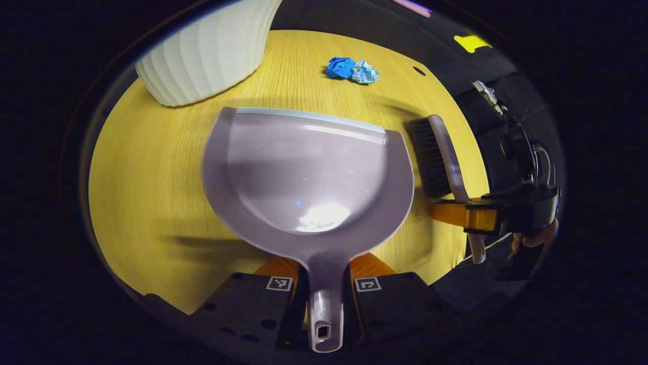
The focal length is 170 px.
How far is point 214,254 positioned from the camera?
119 mm

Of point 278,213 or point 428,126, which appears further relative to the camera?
point 428,126

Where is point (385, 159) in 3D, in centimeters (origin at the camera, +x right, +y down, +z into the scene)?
(6.9, -3.4, 16.9)

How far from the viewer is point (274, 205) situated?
136 millimetres

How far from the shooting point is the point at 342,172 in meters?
0.16

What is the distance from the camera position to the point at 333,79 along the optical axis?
18.8cm

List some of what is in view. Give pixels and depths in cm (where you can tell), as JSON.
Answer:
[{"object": "dustpan", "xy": [309, 177], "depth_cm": 14.8}, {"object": "desktop", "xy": [152, 167]}, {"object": "white ribbed garbage bin", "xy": [210, 53]}]

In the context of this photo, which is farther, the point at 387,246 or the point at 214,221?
the point at 387,246

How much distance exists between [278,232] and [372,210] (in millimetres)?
89

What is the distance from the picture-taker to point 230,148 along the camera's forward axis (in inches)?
5.14

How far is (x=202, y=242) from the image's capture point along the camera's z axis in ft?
0.39

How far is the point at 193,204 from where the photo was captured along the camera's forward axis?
0.12m

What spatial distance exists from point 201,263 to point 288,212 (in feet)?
0.39

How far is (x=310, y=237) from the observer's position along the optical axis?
0.13m

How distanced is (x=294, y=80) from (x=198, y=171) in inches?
6.70

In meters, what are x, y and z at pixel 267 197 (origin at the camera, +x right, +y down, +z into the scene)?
(-0.049, 0.011, 0.136)

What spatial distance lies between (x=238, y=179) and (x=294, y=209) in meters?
0.06

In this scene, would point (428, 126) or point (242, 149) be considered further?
point (428, 126)
